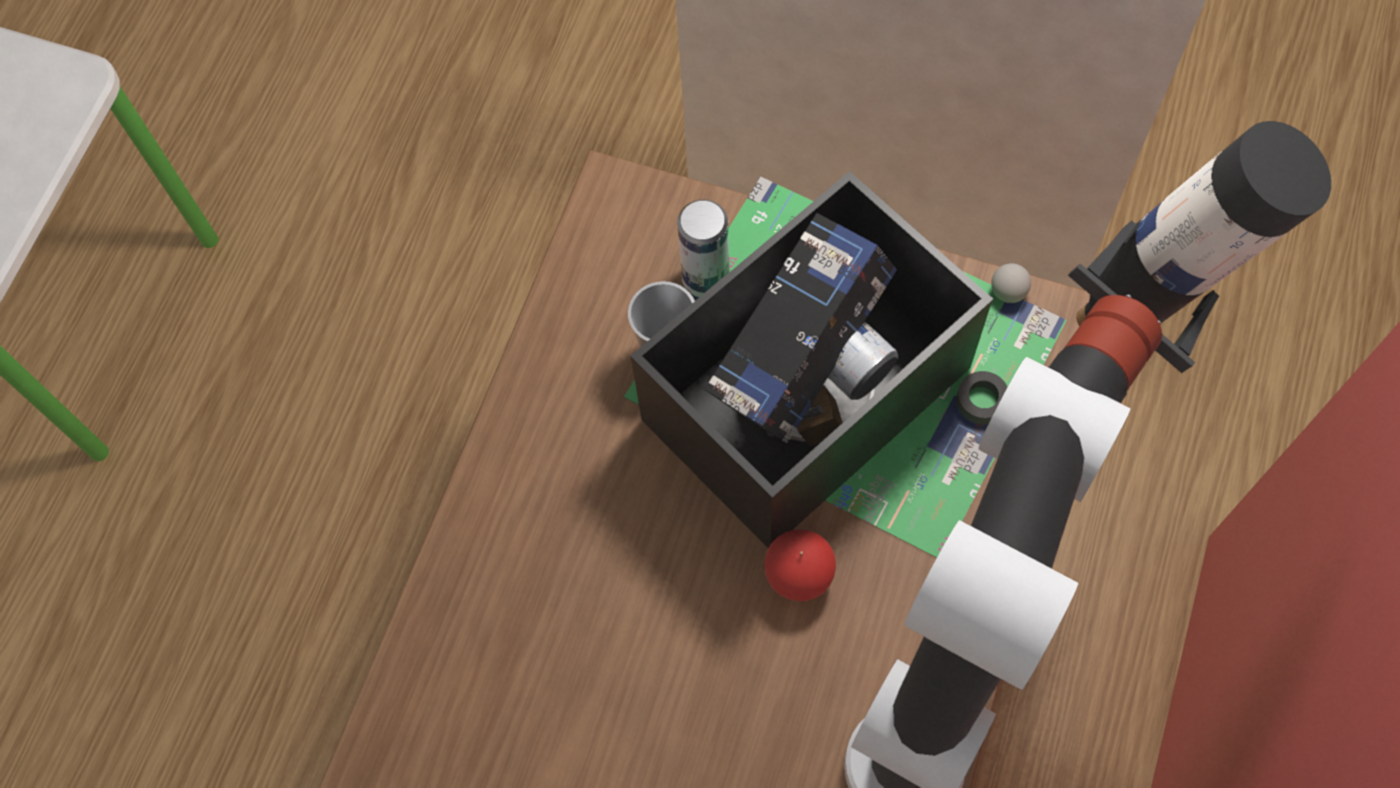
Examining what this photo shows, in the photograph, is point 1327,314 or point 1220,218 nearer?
point 1220,218

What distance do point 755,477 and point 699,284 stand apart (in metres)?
0.31

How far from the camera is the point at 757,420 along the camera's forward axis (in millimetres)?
1497

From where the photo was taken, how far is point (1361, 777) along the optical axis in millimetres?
1306

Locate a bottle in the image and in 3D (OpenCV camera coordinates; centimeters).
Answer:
[1219, 219], at (43.5, -14.6, 132.9)

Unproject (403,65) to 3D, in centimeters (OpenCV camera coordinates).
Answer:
(-49.3, -54.7, 263.8)

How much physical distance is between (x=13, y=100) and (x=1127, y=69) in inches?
56.15

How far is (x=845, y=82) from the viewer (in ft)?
6.92

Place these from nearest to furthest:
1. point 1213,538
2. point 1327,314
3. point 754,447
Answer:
point 754,447, point 1213,538, point 1327,314

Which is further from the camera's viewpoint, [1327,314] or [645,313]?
[1327,314]

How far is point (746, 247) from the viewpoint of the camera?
5.837 feet

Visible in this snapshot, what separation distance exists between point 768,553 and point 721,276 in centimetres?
31.7

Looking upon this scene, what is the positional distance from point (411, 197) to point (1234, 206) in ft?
5.04

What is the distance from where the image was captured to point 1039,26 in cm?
187.2

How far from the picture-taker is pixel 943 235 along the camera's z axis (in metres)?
2.39

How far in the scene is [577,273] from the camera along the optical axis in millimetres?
1774

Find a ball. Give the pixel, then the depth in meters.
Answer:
[1011, 283], 1.708 meters

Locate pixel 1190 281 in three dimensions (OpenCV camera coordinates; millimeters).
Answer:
(434, -100, 1403)

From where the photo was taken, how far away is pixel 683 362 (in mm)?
1645
